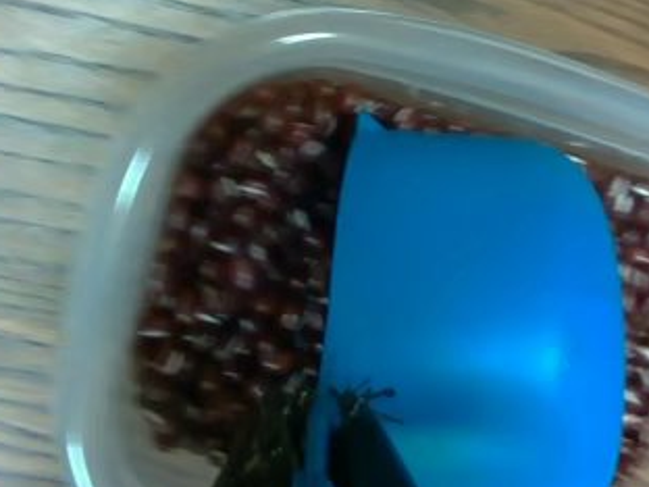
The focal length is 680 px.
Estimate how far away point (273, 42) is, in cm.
18.2
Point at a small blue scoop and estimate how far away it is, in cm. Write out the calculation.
Location: (473, 306)
Endpoints: (328, 325), (622, 357)
Apparent span = √((622 - 328)² + (357 - 325)²) = 296 px
Real span ≈ 4.8 cm
Depth = focal length · real span / apparent span = 680 · 4.8 / 296 = 11.0 cm
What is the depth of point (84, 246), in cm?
18.3
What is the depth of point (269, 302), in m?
0.142
